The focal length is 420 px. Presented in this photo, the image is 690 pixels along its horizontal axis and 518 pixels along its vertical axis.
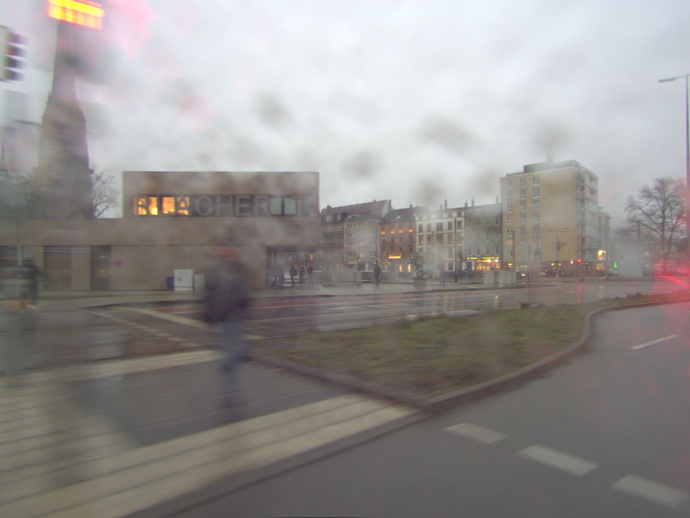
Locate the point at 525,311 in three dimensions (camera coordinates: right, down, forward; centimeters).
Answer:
(553, 155, 1338)

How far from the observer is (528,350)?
7.18 meters

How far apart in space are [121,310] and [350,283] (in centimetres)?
1819

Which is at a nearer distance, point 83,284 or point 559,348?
point 83,284

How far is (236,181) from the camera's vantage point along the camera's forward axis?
27712 millimetres

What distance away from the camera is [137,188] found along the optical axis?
27.1 metres

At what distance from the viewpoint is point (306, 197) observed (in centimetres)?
2837

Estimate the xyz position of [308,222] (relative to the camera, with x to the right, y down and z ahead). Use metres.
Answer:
(-2.49, -2.29, 28.07)

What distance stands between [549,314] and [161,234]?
23306 millimetres

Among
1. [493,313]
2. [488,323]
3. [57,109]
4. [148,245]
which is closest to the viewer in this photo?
[57,109]

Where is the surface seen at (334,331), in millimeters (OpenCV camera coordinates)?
(-208, 1384, 8435)

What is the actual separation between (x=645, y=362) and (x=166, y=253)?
2620 centimetres

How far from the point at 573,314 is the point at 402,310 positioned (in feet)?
18.0

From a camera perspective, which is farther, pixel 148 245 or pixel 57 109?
pixel 148 245

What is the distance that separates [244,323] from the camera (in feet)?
15.1

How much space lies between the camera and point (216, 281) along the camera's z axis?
15.0ft

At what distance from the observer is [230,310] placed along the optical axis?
458cm

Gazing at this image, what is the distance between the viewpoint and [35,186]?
5177mm

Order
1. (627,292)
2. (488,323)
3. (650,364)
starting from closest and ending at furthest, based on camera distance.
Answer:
(650,364)
(488,323)
(627,292)

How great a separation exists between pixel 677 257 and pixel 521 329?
22.1 metres

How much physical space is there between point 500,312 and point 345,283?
24173 mm

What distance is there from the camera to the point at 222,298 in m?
4.51

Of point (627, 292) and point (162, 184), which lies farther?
point (162, 184)
